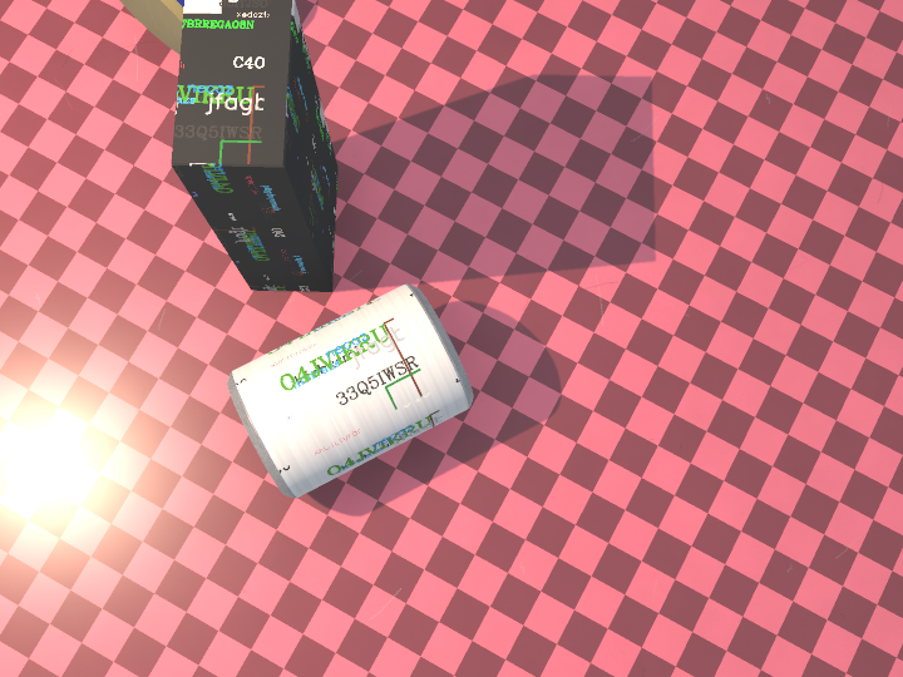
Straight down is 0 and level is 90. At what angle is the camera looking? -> approx. 13 degrees
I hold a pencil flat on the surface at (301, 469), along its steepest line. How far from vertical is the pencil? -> approx. 38 degrees
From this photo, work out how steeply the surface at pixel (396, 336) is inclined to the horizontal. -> approx. 10 degrees
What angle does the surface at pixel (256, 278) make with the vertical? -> approx. 0 degrees
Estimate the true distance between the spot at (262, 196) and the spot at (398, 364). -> approx. 11 centimeters
